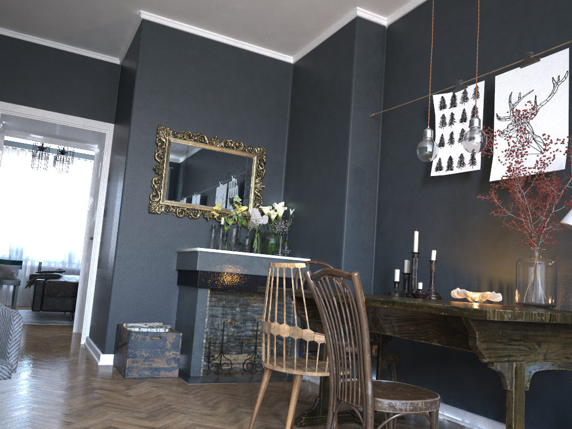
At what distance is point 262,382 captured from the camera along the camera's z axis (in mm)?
2345

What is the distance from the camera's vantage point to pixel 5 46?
484 centimetres

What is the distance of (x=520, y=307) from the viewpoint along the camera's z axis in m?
2.20

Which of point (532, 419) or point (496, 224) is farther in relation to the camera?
point (496, 224)

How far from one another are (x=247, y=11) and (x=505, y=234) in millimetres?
2773

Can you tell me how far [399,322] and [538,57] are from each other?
171 cm

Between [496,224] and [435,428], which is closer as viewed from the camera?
[435,428]

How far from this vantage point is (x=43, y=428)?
7.56 feet

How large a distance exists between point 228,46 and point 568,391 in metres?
3.88

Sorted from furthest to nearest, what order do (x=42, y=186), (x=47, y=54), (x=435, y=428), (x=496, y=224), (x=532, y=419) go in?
(x=42, y=186) → (x=47, y=54) → (x=496, y=224) → (x=532, y=419) → (x=435, y=428)

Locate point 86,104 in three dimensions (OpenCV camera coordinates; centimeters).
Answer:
(-207, -123, 514)

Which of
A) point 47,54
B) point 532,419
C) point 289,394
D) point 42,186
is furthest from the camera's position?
point 42,186

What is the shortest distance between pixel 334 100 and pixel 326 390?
8.01ft

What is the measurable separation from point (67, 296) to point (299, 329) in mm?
5341

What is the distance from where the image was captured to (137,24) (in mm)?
4451

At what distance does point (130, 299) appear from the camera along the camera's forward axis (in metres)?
4.11

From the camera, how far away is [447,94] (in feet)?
10.8

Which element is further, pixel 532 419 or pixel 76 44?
pixel 76 44

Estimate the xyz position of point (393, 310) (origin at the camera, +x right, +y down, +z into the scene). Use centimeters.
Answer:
(47, 38, 214)

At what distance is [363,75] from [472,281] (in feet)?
6.26

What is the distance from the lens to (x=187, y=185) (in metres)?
4.38

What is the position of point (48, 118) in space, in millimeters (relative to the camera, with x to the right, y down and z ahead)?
(-2361, -1038, 4932)

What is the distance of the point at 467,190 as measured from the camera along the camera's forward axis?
124 inches
